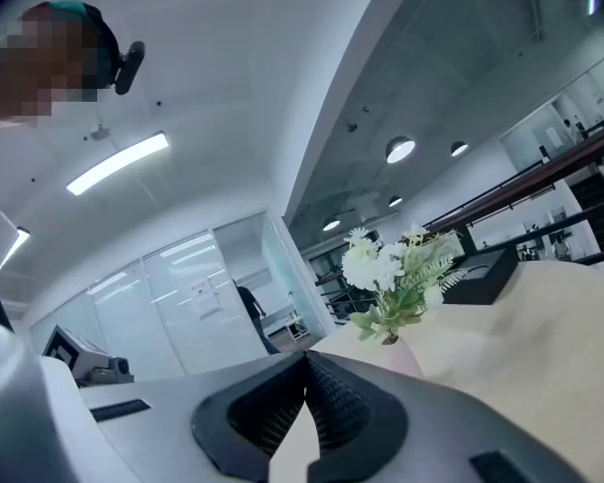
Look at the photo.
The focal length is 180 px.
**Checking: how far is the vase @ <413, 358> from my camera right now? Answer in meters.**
Roughly 0.224 m.

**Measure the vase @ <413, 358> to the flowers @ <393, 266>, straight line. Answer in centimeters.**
Roughly 17.2 cm.

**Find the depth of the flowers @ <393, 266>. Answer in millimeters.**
Roughly 216 mm.

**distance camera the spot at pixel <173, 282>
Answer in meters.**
Roughly 2.120 m.

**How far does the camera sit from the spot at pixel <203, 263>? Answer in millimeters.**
Roughly 2299 mm.

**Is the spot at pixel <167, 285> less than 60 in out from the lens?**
No.

